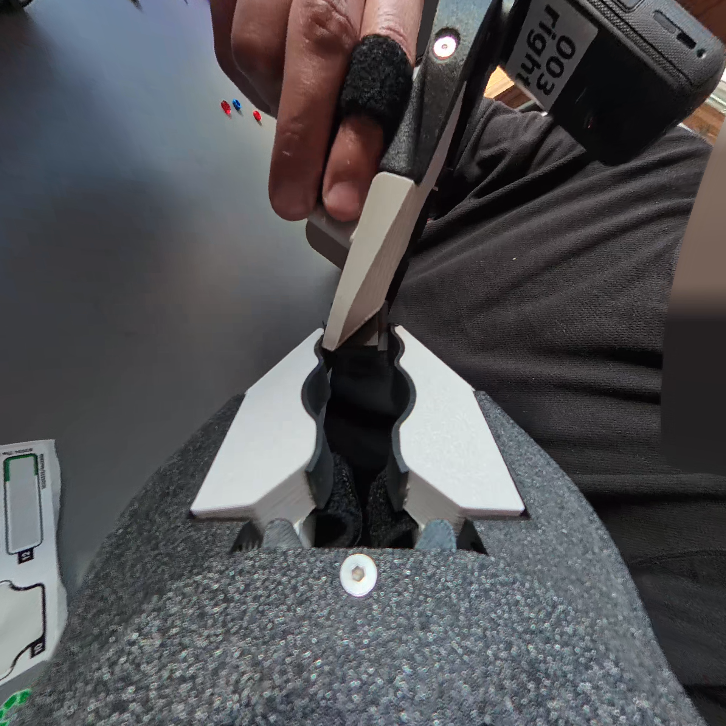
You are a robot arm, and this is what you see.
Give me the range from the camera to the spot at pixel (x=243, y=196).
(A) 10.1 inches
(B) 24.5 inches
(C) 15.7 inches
A
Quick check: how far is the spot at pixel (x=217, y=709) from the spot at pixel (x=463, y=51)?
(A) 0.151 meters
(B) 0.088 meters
A
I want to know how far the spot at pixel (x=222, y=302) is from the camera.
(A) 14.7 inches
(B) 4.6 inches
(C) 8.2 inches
C
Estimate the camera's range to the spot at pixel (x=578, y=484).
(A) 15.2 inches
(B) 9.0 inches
B
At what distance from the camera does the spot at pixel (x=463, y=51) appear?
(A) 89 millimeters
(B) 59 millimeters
A
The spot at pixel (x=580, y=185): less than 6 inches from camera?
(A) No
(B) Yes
A
